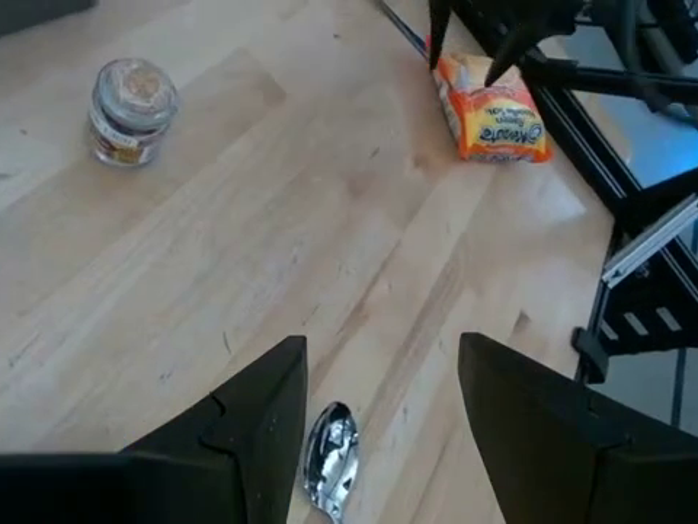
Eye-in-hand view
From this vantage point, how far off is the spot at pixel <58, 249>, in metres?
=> 0.240 metres
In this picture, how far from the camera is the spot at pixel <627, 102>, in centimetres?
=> 73.1 centimetres
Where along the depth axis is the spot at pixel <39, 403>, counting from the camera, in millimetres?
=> 216 millimetres
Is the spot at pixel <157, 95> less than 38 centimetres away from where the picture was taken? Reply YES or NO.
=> YES
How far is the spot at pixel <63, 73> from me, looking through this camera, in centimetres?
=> 26.8 centimetres
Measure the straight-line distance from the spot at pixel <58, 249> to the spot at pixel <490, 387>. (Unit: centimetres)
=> 23.5 centimetres
